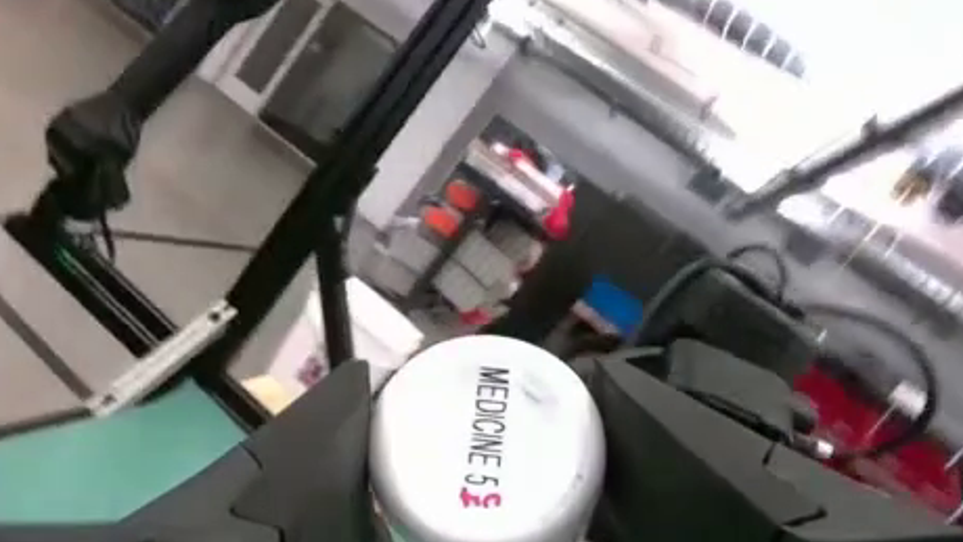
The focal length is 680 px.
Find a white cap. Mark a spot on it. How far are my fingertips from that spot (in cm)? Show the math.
Where the fingertips would meet: at (475, 387), depth ≈ 10.9 cm
White cap: at (484, 423), depth ≈ 9.8 cm
Forward = object depth - fingertip depth = 9.8 - 10.9 = -1.1 cm
Right of the fingertips ≈ 0.0 cm
Down from the fingertips ≈ 0.4 cm
Straight-line distance = √(forward² + right² + down²) = √((-1.1)² + 0.0² + 0.4²) = 1.2 cm
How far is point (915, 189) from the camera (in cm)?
372.2
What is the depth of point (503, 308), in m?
3.03
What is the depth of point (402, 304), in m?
2.76
